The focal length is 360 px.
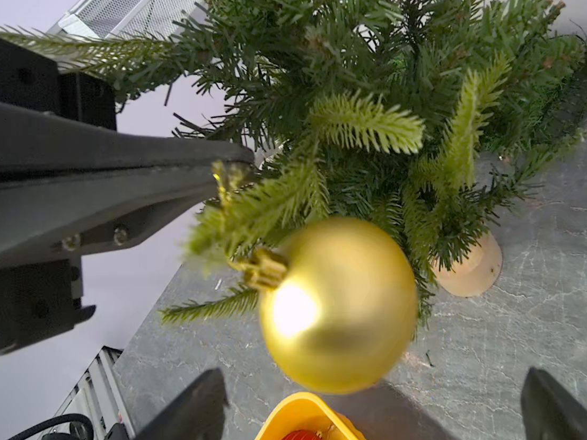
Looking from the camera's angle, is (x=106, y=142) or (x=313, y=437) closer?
(x=106, y=142)

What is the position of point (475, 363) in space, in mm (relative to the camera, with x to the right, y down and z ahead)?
(178, 130, 327)

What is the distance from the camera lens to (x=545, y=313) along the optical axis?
11.87 inches

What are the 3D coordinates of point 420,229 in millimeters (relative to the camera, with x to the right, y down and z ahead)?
(72, 5, 191)

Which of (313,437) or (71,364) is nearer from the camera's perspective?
(313,437)

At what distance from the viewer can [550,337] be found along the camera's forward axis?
291mm

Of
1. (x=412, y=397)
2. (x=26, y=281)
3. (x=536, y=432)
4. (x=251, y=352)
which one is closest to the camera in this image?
(x=536, y=432)

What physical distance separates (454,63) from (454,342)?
0.277 metres

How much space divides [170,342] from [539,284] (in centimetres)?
60.1

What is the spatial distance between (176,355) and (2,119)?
0.615 metres

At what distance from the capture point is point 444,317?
370 millimetres

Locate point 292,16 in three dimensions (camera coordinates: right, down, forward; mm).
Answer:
(0, -98, 181)

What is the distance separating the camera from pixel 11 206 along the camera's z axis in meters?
0.116

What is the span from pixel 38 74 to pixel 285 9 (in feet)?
0.336

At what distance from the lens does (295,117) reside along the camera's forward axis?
0.722 ft

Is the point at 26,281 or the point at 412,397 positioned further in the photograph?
the point at 412,397

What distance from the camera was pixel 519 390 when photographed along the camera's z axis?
11.51 inches

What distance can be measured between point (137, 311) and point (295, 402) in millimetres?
558

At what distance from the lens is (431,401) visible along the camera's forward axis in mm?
343

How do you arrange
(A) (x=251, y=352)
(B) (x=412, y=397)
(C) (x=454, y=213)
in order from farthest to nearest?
(A) (x=251, y=352) → (B) (x=412, y=397) → (C) (x=454, y=213)

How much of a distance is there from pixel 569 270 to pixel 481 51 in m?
0.254

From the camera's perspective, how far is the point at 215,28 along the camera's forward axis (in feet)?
0.634

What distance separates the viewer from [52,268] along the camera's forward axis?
150 mm
